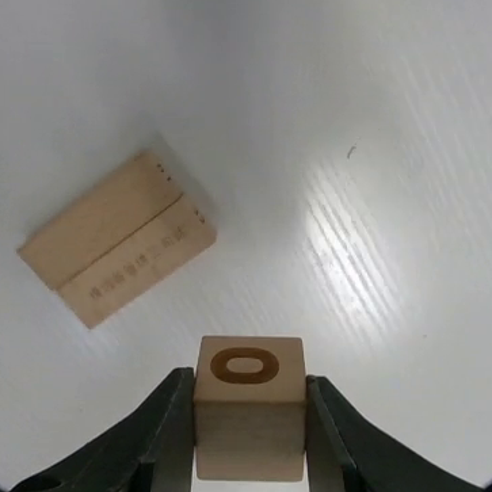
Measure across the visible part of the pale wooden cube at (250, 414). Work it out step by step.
Real span ≈ 3.8 cm
Edge pixels: (250, 338), (250, 480)
Apparent span = 480 − 338 = 142 px
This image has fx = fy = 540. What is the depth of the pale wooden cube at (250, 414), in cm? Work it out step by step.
Distance = focal length × real span ÷ apparent span = 540 × 3.8 ÷ 142 = 14.5 cm
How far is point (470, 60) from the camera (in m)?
0.215
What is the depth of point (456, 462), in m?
0.299
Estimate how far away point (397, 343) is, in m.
0.268
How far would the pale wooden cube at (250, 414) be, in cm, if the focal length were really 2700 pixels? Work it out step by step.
Distance = focal length × real span ÷ apparent span = 2700 × 3.8 ÷ 142 = 72.3 cm
